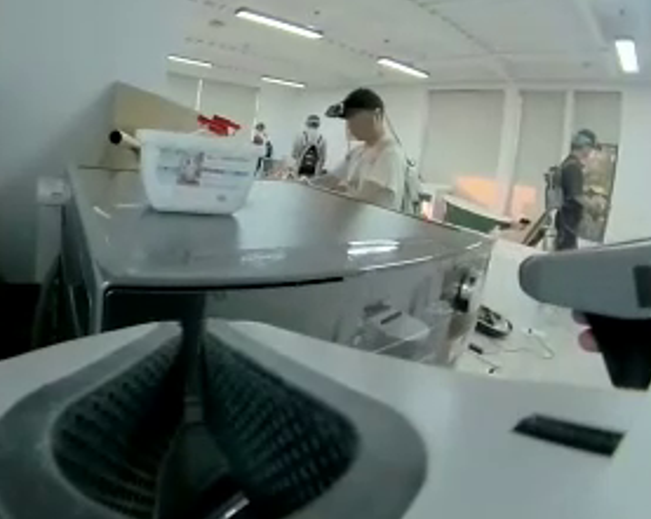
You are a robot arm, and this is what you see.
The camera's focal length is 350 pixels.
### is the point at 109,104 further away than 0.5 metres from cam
yes

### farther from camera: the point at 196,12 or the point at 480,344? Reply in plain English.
Of the point at 196,12 and the point at 480,344, the more distant from the viewpoint is the point at 196,12.

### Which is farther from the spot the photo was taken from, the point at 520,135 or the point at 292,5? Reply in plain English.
Of the point at 520,135 and the point at 292,5, the one with the larger depth is the point at 520,135.

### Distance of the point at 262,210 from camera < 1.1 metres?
yes

